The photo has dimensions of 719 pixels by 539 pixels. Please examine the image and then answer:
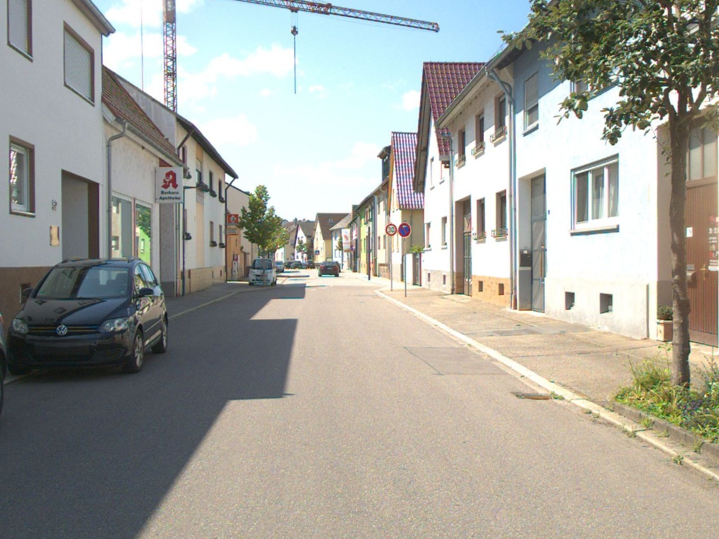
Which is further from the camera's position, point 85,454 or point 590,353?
point 590,353

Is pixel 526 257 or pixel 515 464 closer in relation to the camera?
pixel 515 464

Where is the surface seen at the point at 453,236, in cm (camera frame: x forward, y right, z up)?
(3508, 385, 128)

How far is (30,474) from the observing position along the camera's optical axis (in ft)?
21.3

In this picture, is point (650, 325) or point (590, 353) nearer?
point (590, 353)

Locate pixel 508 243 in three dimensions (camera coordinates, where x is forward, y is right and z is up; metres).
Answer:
(25.28, 4.43, 0.74)

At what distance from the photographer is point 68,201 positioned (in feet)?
75.0

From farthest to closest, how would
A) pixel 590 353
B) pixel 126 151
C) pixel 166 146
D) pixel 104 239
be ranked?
pixel 166 146
pixel 126 151
pixel 104 239
pixel 590 353

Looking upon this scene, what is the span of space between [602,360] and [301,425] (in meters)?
6.42

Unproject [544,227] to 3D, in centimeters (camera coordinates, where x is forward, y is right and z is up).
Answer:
(2279, 496, 107)

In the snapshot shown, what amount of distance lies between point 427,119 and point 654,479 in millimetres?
36592

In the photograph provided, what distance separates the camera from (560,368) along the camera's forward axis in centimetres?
1209

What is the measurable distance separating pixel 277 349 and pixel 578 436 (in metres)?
7.79

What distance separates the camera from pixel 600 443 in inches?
287

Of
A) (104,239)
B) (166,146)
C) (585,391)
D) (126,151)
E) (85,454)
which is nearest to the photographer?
(85,454)

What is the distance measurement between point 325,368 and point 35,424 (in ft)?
15.1

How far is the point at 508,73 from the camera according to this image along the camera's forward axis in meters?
24.6

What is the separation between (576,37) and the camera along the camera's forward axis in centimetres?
834

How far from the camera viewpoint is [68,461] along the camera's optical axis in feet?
22.2

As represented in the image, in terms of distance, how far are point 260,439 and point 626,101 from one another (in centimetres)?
513

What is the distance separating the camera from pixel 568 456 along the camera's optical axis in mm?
6942

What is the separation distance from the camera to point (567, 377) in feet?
36.4

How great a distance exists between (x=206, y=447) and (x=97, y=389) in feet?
13.4
